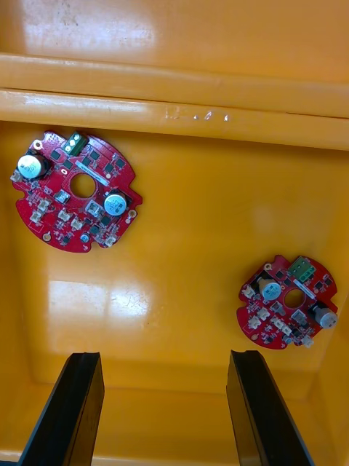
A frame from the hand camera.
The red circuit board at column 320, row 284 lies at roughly 25 centimeters from the camera.
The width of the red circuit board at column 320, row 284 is 9 centimeters.
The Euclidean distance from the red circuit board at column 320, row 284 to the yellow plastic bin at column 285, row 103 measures 17 centimeters.
